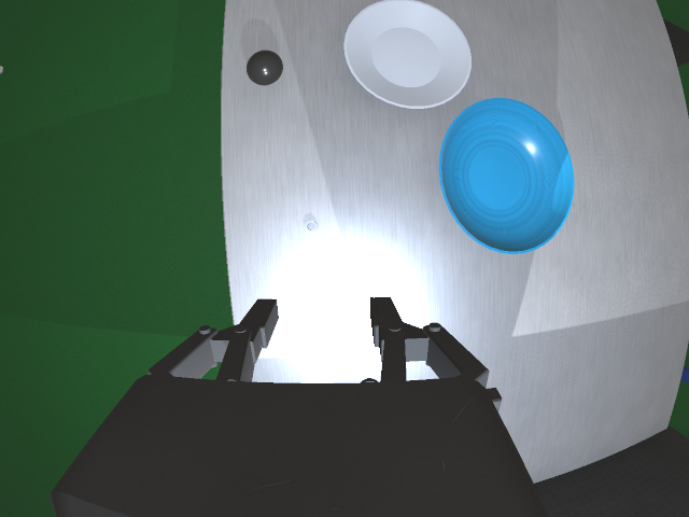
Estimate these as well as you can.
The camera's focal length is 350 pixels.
### Of the bowl seen at (506, 176) and the ball seen at (264, 67), which has the smaller depth?
ball

### How much distance lies between the plate seen at (407, 54) and the surface at (685, 268), point to point? Measure in inches. Leave out the unit.
24

### Range to the surface at (310, 189)? Measure in inches. Leave out the unit.
16

### Find the distance between the bowl seen at (506, 176) and the ball seen at (264, 67). Measure in inches. Leave out the unit.
12

### Looking at this photo, what's the depth of the plate seen at (407, 54)? Measure in inches. Leave out the unit.
15

